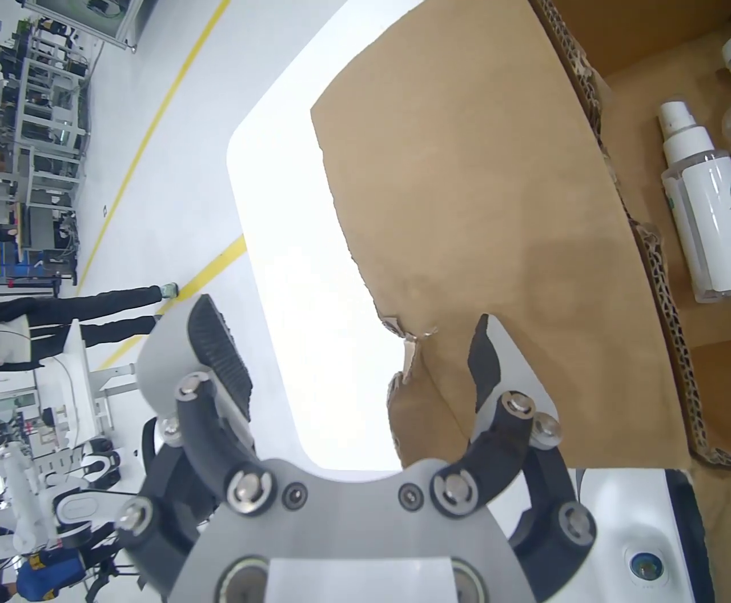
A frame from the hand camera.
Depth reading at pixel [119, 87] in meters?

2.440 metres.

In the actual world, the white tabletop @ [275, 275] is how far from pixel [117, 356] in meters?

3.447 metres.

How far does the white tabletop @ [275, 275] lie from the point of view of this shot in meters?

0.443 metres.

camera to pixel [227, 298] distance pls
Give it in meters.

1.576 metres.

